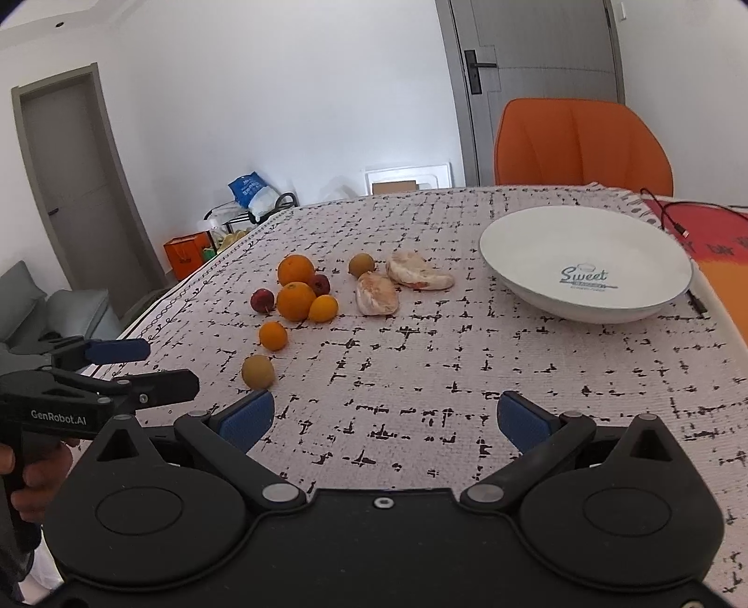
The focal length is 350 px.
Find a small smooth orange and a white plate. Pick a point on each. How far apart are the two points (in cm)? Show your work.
Small smooth orange: pixel (323, 311), depth: about 30.9 cm
White plate: pixel (585, 264), depth: about 30.3 cm
Offset across the image: about 25.8 cm
Depth offset = 30.9 - 30.3 = 0.6 cm
Distance = sqrt(offset across the image^2 + depth offset^2) = sqrt(25.8^2 + 0.6^2) = 25.8 cm
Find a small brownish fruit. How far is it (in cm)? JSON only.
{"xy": [263, 300], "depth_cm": 34.3}
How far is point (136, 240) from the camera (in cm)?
223.5
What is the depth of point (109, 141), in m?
1.806
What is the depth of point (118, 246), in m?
2.112
